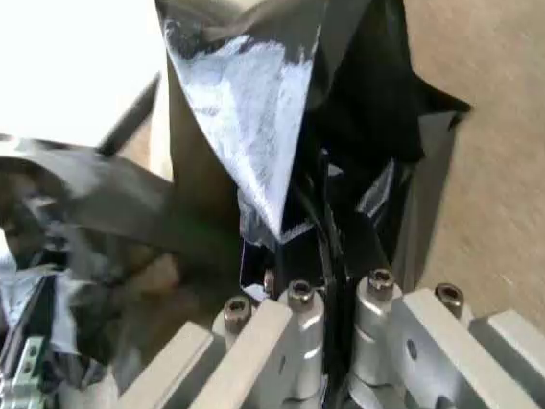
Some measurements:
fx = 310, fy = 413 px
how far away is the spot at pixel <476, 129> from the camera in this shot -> 38.8 cm.
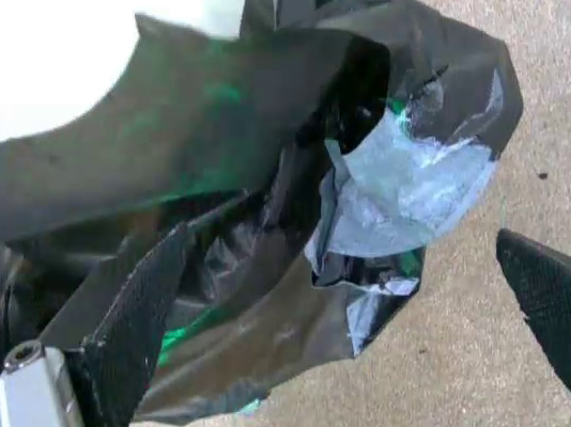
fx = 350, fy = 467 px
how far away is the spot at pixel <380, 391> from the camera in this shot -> 36.6 cm.
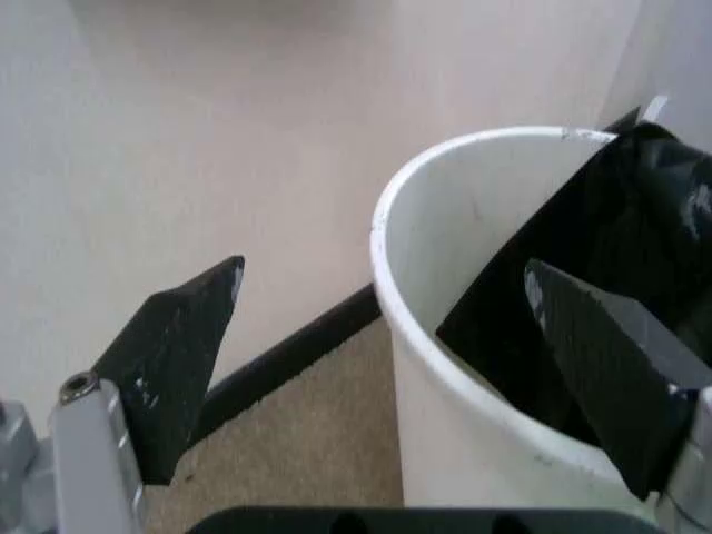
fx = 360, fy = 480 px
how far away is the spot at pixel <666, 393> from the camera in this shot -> 7.4 cm.
